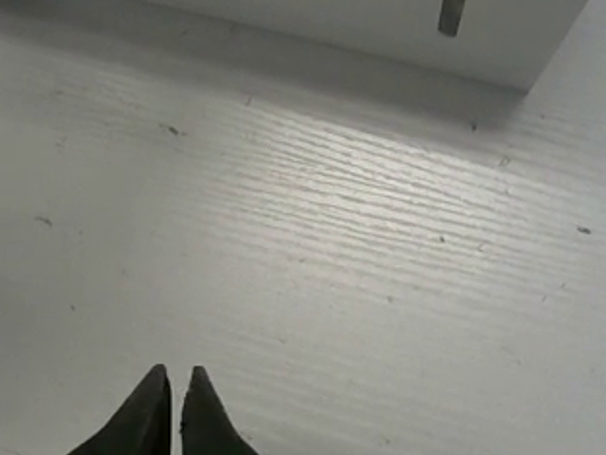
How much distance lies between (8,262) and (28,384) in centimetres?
4.9

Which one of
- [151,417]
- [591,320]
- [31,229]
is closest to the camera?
[151,417]

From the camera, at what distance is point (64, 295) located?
287 mm

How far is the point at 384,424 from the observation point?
0.27 metres

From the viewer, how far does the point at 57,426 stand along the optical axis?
0.28 metres

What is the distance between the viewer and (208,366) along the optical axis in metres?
0.28

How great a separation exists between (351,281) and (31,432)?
13.7 centimetres

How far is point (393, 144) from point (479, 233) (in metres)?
0.04

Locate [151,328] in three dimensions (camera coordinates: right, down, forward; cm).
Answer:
(-5.7, 3.8, 28.2)

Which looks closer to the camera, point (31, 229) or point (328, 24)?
point (328, 24)

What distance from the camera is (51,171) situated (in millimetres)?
295

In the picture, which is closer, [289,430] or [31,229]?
[289,430]

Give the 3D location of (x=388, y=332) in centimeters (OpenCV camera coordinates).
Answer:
(3.0, 3.7, 27.3)

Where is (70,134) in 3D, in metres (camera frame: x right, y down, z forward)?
(-0.092, -0.037, 0.296)

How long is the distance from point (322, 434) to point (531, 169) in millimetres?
118

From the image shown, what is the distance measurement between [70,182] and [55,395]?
0.275ft

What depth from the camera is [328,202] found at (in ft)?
0.93

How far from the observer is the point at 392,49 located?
275 mm

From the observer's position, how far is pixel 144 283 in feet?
0.93

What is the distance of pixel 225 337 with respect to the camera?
0.28m

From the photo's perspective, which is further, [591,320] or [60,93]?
[60,93]

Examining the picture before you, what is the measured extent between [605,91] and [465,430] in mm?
126

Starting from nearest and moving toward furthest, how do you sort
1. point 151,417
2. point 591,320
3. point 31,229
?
point 151,417, point 591,320, point 31,229
